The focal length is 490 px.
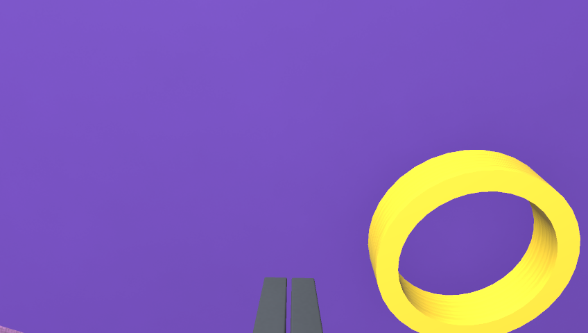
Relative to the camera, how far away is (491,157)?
0.23m

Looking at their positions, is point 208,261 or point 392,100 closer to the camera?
point 392,100

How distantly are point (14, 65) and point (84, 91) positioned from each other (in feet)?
0.10

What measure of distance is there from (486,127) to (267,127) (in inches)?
4.09

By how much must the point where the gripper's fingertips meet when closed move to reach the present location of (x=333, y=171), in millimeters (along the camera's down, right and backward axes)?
(-32, 21, -128)

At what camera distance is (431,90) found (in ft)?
0.74

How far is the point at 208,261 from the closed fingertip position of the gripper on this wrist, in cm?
15.4

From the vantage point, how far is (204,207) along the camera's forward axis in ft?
0.81

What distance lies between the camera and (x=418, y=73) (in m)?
0.22

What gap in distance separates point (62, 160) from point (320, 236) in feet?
0.43

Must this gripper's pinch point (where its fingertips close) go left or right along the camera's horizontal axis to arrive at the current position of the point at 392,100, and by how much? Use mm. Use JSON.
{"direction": "right", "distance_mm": 47}

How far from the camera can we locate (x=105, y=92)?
22.3 cm

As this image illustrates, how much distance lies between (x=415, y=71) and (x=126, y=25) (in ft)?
0.42

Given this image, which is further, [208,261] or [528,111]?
[208,261]

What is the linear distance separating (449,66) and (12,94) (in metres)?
0.20

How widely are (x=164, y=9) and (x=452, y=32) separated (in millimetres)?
125

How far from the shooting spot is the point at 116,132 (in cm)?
23.1

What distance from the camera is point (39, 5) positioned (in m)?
0.21

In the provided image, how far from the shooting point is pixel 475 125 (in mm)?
234

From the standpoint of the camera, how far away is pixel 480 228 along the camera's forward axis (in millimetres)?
257

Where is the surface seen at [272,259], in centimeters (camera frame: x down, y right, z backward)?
(4.9, -1.1, -26.1)

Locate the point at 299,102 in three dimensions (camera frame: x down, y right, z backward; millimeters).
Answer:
(-30, 2, -227)

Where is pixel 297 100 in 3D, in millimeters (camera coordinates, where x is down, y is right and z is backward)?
(-30, 2, -227)
